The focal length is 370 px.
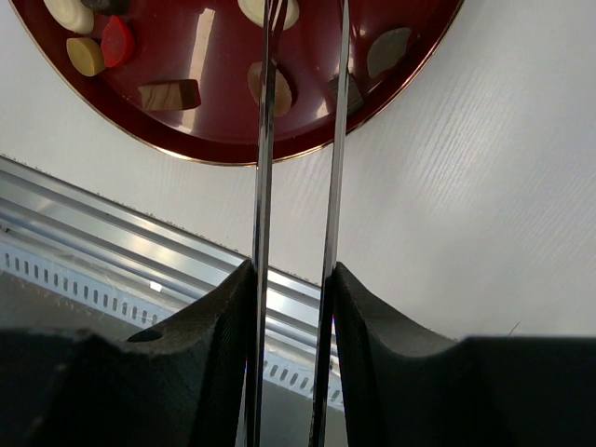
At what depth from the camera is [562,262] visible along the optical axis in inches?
10.56

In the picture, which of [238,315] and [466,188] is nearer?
[238,315]

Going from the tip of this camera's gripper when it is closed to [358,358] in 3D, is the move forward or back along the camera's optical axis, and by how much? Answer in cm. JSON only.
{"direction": "back", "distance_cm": 7.7}

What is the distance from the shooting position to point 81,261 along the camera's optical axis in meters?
0.356

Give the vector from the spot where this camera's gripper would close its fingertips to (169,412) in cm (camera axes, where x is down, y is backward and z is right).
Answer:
(1.1, 9.5, -1.7)

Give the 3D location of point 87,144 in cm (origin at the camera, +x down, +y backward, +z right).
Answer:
(-6.6, -30.3, -17.8)

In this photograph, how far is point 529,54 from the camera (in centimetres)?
21.9

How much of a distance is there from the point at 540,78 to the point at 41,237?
43.5 cm

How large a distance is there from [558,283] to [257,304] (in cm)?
25.8

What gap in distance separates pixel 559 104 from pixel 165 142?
265 mm

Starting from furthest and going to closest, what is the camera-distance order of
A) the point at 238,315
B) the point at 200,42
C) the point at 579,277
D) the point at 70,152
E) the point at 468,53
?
1. the point at 70,152
2. the point at 579,277
3. the point at 200,42
4. the point at 468,53
5. the point at 238,315

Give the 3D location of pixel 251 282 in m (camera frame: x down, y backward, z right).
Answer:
(0.020, -0.121, -0.016)

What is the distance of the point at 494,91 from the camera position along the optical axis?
0.231 meters

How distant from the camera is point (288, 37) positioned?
23.8 centimetres

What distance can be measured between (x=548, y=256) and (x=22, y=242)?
1.543ft

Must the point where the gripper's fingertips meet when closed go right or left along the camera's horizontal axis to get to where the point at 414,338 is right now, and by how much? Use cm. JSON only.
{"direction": "right", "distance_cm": 2.6}

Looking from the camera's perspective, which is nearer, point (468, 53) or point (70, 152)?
point (468, 53)

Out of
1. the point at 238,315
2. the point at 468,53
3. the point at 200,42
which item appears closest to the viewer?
the point at 238,315

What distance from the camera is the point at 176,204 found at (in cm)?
31.1

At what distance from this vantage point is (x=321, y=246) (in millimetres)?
301

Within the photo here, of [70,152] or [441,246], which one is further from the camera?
[70,152]

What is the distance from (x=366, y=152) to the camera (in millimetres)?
262

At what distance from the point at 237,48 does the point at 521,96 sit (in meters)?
0.188

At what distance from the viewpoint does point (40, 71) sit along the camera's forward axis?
28.4cm

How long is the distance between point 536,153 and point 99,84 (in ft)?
1.024

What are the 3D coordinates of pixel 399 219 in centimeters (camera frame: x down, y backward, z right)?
(-0.3, -27.8, 7.7)

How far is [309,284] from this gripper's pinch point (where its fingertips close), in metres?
0.174
